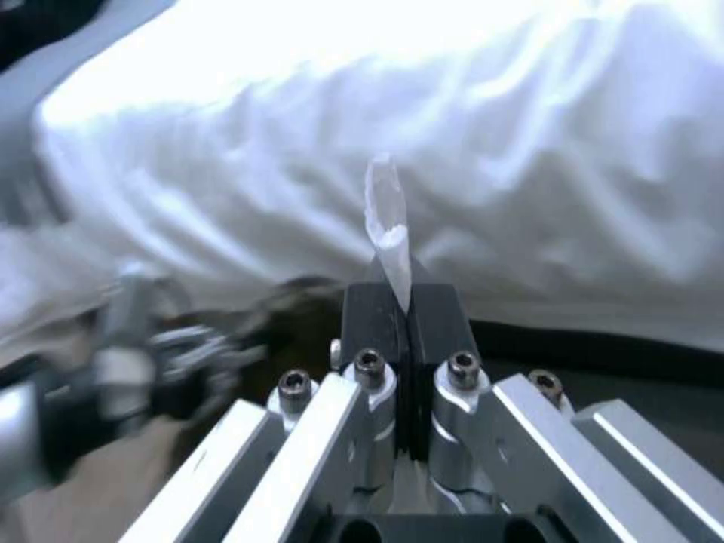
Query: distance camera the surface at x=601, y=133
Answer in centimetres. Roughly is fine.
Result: It's 26 centimetres away.
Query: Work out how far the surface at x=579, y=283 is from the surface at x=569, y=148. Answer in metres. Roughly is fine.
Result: I get 0.09 metres.
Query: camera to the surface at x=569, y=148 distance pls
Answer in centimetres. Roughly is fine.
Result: Approximately 28 centimetres.
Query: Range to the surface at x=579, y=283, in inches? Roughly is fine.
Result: The camera is 12 inches from the surface at x=579, y=283.
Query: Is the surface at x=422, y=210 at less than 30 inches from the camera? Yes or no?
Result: Yes
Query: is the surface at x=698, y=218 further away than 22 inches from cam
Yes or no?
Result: No
